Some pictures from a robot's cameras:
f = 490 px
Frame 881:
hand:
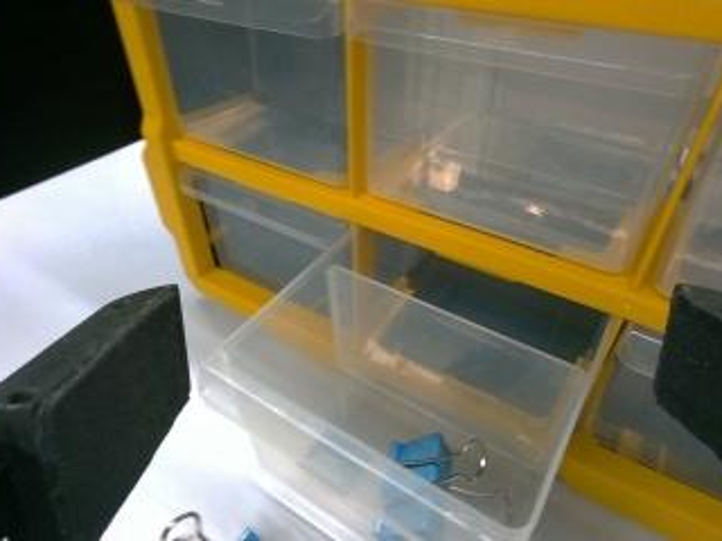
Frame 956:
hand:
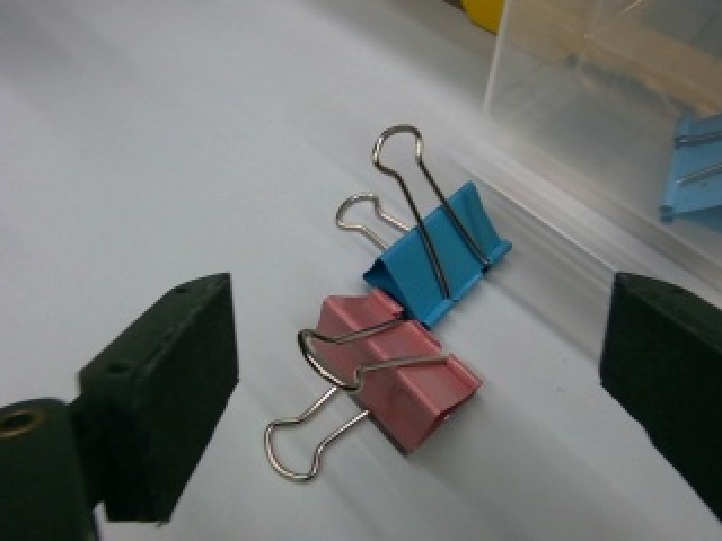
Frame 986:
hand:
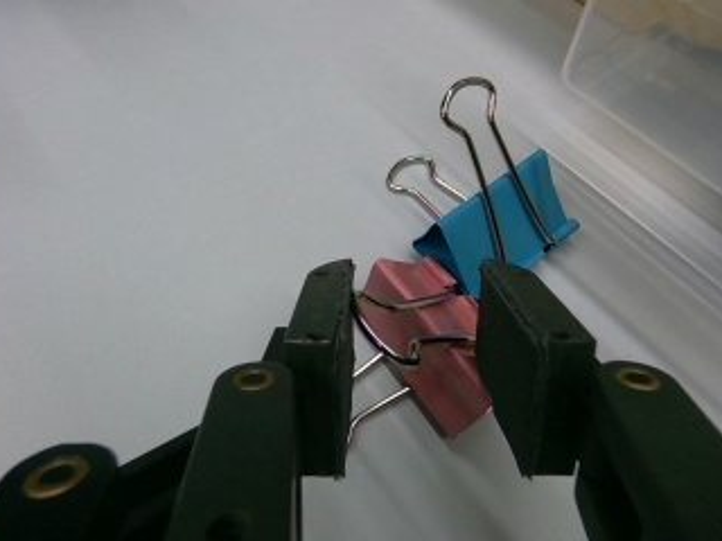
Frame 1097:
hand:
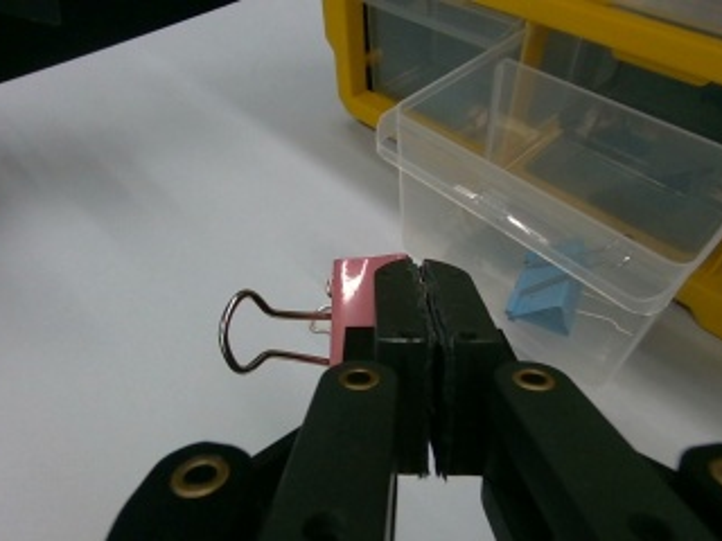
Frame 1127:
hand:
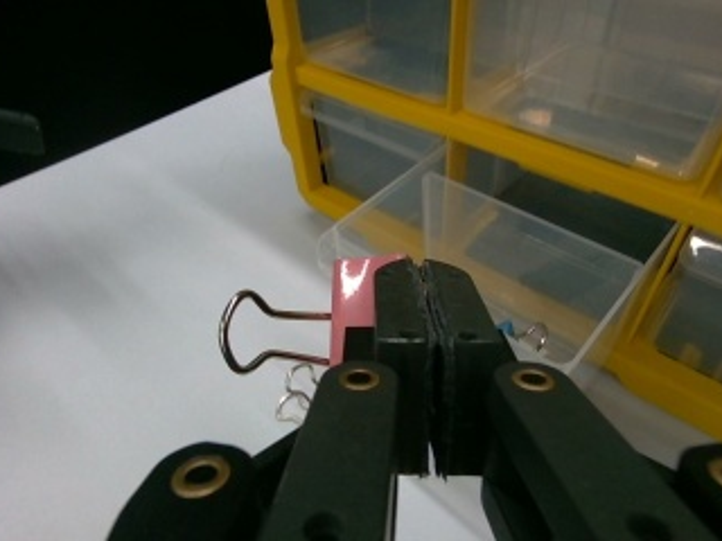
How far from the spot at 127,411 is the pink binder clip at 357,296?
approximately 22.7 cm
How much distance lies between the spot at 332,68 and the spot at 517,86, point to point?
approximately 12.7 cm
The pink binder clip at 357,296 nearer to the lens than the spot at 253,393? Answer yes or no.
yes
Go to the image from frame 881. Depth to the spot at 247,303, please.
approximately 31.3 cm
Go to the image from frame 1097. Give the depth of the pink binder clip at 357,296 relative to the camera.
approximately 11.1 cm
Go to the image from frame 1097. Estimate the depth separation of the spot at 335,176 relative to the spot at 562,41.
approximately 10.5 cm
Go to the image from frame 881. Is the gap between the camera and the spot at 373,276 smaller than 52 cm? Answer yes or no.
yes
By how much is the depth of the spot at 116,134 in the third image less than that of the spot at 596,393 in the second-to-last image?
4.3 cm
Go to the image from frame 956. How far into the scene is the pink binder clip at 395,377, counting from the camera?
approximately 12.2 cm
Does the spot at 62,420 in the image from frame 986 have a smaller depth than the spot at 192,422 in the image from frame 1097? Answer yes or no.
yes
